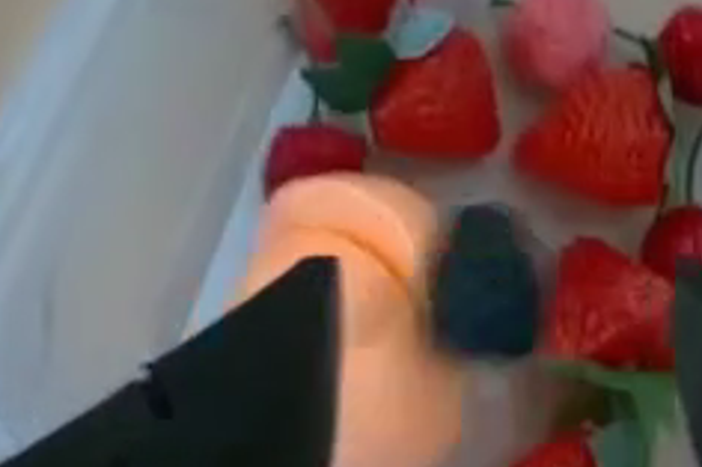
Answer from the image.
**Question:** Which is nearer to us in this shot, the small dark berry or the tiny red toy strawberries?
**Answer:** small dark berry

**Question:** The small dark berry length in cm? Leave out the unit.
**Answer:** 3.0

**Question:** is one of the tiny red toy strawberries over 1 cm wide
Write 1 for yes and 0 for no.
**Answer:** 1

